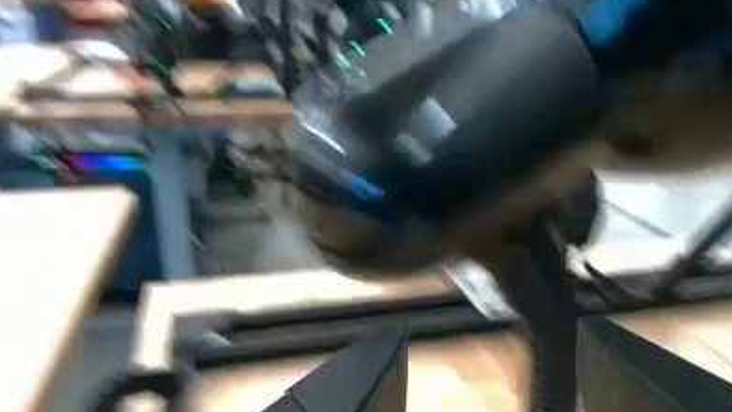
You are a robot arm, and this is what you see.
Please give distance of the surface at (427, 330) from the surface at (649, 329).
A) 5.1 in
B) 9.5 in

B)

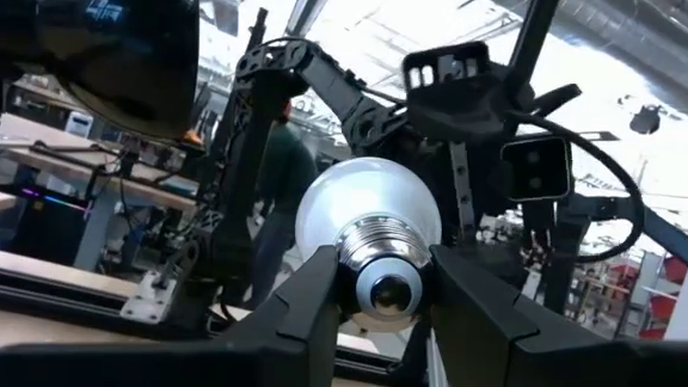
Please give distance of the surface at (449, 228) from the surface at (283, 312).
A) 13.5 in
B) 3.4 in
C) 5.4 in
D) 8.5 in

D)

